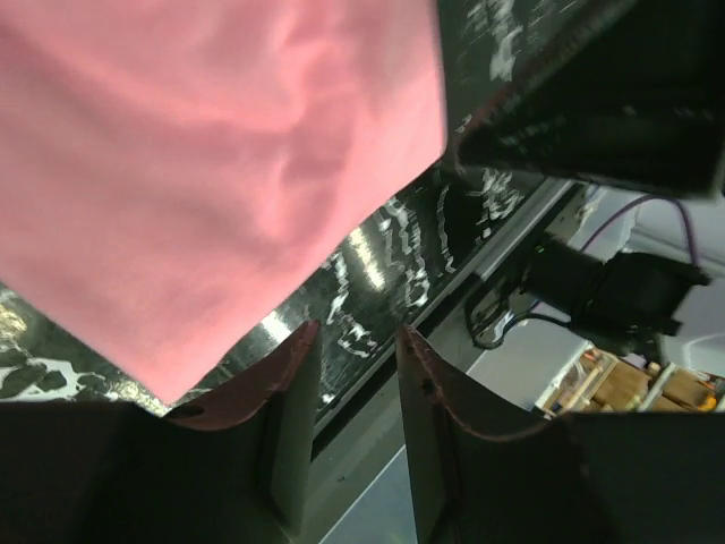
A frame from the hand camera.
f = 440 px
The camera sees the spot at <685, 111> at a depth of 12.0 centimeters.
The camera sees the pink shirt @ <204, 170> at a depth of 14.8 centimeters.
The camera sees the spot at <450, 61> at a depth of 24.9 centimeters.
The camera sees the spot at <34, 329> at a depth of 16.3 centimeters.
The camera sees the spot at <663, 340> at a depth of 34.6 centimeters.
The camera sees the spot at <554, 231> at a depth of 46.0 centimeters.
